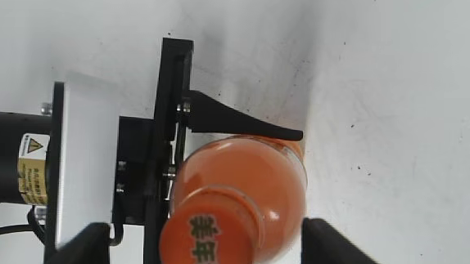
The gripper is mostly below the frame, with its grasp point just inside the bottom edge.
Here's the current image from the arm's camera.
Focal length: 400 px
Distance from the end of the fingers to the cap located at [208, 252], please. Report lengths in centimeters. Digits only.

0.4

